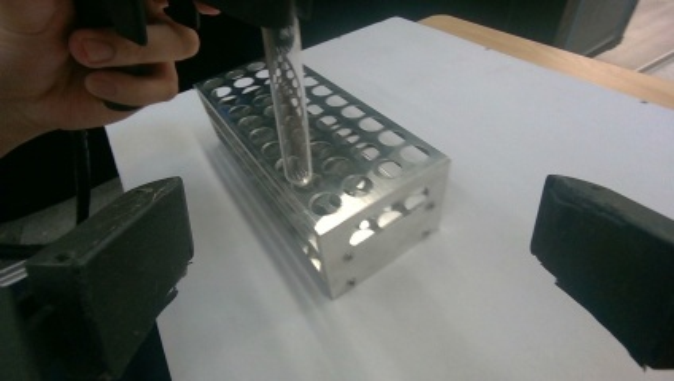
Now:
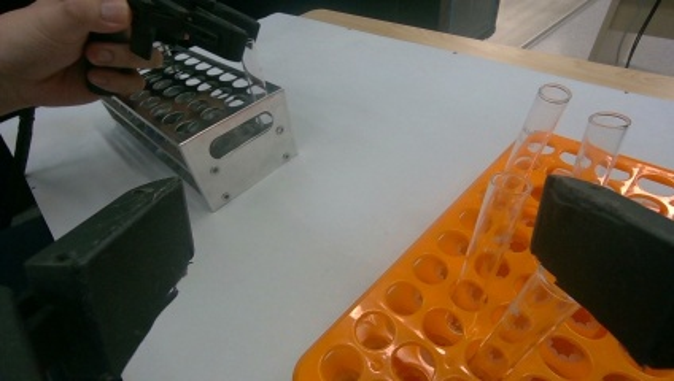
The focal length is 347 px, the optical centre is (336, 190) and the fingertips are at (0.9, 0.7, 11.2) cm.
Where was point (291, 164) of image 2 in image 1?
[430, 242]
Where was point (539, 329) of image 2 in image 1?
out of view
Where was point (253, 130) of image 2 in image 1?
[400, 206]
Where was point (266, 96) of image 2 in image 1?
[429, 167]
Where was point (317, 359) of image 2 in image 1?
out of view
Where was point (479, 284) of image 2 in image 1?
out of view
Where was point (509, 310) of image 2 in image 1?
out of view
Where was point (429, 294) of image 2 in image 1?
out of view
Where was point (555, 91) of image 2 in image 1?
out of view
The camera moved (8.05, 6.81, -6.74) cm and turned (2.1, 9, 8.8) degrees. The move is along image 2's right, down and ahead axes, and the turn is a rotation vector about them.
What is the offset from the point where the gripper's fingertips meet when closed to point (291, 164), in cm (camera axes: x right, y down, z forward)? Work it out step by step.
In image 1: (430, 242)
Lens distortion: small
Corrected for the turn = (430, 242) rotated by (-2.1, -9, -8.8) degrees = (382, 243)
Shift in x = 382 - 291 = 91 px
Pixels from centre = 382 - 336 = 46 px
Depth = (focal length * move right - pixels from centre * move ahead) / shift = (347 * 8.05 - 46 * (-6.74)) / 91 = (2793.35 - (-310.04)) / 91 = 3103.39 / 91 = 34.1 cm
Right of the camera = (x - centre x) * depth / focal length = (291 - 336) * 34.1 / 347 = -4.4 cm
Down from the camera = (y - centre y) * depth / focal length = (164 - 190) * 34.1 / 347 = -2.6 cm
Offset = (right, down, depth) - fingertips = (-4.4, -2.6, 34.1) - (0.9, 0.7, 11.2) = (-5.3, -3.3, 22.9) cm
If I closed now, would that point be between the fingertips? no
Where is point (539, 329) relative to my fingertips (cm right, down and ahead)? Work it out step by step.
In image 1: out of view, so can't triangulate
Depth by eye ≈ 11.0 cm
Right of the camera = (x - centre x) * depth / focal length = (539 - 336) * 11.0 / 347 = 6.4 cm
Down from the camera = (y - centre y) * depth / focal length = (329 - 190) * 11.0 / 347 = 4.4 cm
Offset = (right, down, depth) - fingertips = (6.4, 4.4, 11.0) - (0.9, 0.7, 11.2) = (5.5, 3.7, -0.2) cm
If I closed now, would that point be between the fingertips? no
